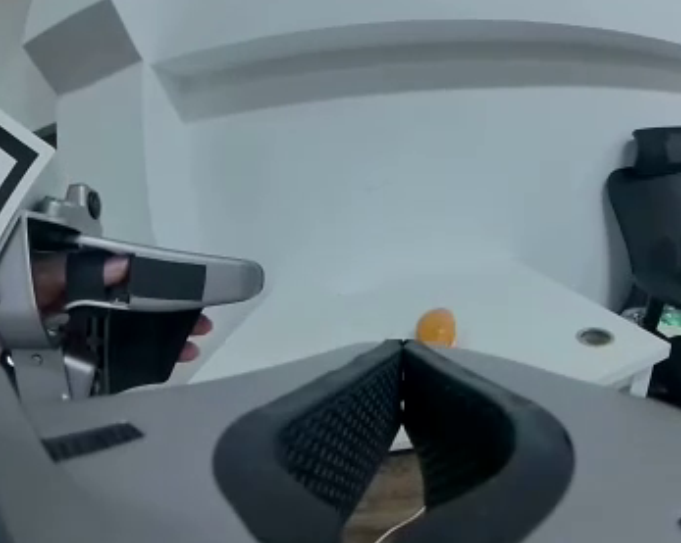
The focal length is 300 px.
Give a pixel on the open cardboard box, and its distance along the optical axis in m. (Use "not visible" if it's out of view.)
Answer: not visible
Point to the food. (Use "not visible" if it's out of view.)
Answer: column 434, row 326
